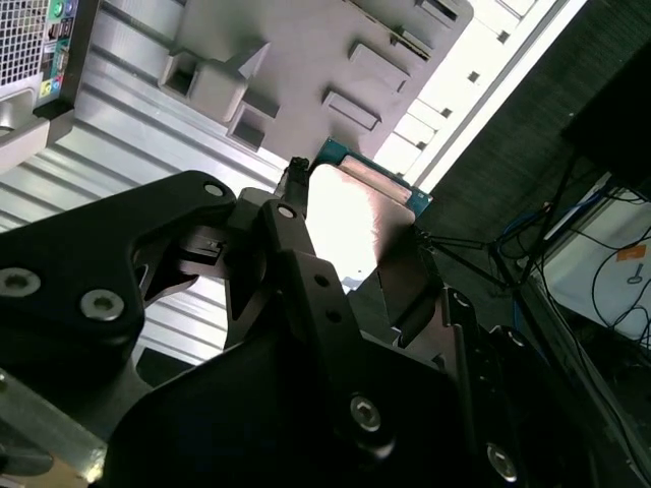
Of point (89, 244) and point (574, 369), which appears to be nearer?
point (89, 244)

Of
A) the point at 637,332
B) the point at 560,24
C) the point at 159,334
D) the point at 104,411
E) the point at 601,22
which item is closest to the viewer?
the point at 104,411

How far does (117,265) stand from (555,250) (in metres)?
1.497

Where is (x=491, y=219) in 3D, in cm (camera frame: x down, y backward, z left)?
(-8.2, -143.1, -59.7)

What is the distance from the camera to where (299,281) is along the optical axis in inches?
3.31

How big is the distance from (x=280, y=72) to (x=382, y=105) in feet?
0.333

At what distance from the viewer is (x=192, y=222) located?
0.317ft

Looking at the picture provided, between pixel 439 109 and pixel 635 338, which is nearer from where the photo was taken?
pixel 439 109

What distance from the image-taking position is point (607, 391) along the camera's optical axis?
1.028 m

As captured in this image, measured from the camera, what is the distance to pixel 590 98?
46.41 inches

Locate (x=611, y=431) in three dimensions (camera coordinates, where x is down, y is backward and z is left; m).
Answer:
(0.455, -0.958, -0.692)

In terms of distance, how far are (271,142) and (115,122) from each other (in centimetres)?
16.1

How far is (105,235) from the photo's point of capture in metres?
0.075

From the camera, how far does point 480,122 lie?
40.1 cm

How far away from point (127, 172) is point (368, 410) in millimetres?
449

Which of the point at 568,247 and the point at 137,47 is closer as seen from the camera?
the point at 137,47

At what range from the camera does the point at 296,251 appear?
0.093m

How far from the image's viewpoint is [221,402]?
0.201ft

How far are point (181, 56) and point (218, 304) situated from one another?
1.039 ft

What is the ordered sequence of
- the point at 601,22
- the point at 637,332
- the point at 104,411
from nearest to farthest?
1. the point at 104,411
2. the point at 601,22
3. the point at 637,332

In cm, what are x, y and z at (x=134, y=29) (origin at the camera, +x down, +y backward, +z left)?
(-19.3, -36.2, 17.1)

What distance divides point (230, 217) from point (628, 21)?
54.74 inches

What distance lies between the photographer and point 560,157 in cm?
129.1
